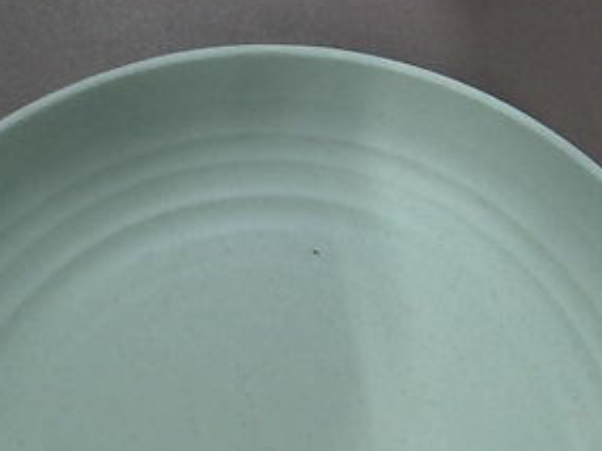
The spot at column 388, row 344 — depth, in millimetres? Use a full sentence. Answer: Relative to the camera, the spot at column 388, row 344 sits at a depth of 245 millimetres.
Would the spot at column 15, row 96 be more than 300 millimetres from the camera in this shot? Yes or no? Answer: no
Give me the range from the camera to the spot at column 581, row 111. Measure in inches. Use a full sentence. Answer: The camera is separated from the spot at column 581, row 111 by 10.5 inches.
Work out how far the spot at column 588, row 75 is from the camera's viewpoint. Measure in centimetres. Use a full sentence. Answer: The distance from the camera to the spot at column 588, row 75 is 26.8 centimetres.
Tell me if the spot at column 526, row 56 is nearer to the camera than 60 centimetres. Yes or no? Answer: yes
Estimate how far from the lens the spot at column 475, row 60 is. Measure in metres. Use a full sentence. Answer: The z-distance from the camera to the spot at column 475, row 60 is 0.264 metres.
